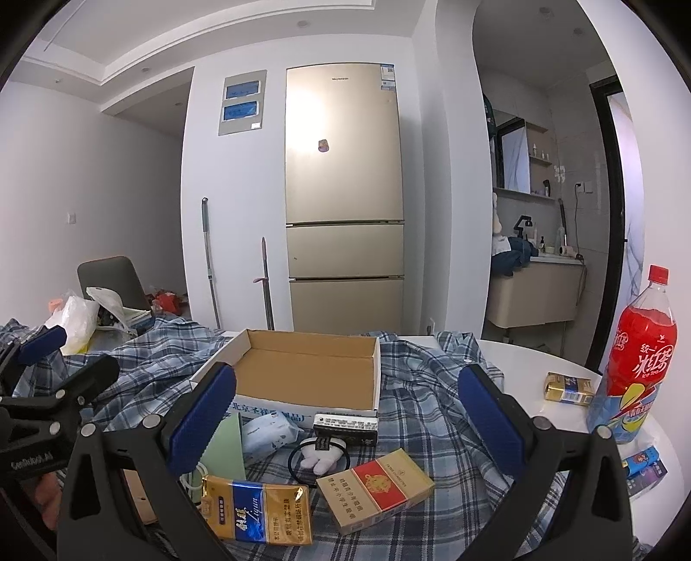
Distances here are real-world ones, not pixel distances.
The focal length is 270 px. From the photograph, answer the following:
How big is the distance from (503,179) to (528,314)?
102.5 cm

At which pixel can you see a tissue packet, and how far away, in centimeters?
(265, 434), 23.0 centimeters

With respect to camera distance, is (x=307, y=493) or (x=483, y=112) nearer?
(x=307, y=493)

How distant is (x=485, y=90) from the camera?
53.24 inches

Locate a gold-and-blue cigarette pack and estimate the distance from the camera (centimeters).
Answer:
(256, 508), 14.0 centimeters

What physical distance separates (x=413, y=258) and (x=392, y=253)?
588 millimetres

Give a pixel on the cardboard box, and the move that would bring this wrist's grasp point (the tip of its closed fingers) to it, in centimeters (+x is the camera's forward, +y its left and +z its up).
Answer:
[309,373], offset (26.9, 5.6, -9.6)

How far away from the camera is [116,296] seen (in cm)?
49.1

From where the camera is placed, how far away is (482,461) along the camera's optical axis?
7.50 inches

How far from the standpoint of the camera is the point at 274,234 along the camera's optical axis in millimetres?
1670

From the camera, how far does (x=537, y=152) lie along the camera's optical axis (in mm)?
1428

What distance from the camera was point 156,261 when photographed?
2.784 metres

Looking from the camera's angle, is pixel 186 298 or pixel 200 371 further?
pixel 186 298

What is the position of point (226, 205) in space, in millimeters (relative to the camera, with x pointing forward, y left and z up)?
(1624, 808, 565)

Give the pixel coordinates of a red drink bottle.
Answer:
(637, 367)

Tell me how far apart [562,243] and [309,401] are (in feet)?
6.803

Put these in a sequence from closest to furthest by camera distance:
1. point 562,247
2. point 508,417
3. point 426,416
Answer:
1. point 508,417
2. point 426,416
3. point 562,247

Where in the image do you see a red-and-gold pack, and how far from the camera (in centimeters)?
(374, 490), 17.3 centimeters

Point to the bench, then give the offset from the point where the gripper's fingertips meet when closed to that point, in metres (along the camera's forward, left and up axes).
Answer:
[531,360], offset (0.267, -0.351, -0.099)

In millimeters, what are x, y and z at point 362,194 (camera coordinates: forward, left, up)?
(1111, -81, 411)

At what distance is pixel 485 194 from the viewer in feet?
3.809

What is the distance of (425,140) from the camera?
4.786 feet

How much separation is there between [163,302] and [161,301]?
0.064 feet
